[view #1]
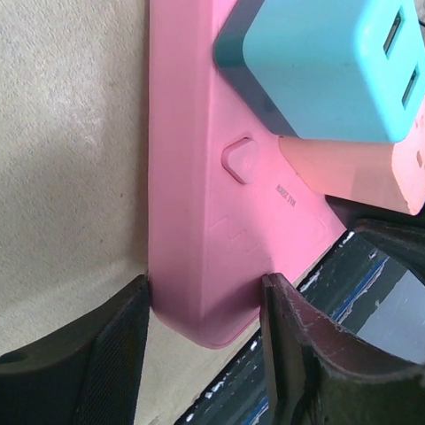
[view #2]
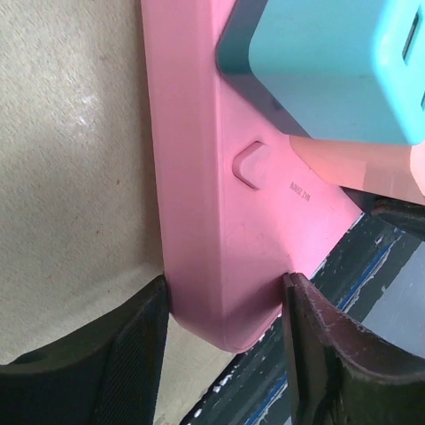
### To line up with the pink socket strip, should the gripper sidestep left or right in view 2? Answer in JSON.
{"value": "right"}

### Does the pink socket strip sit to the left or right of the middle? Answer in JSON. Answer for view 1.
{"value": "right"}

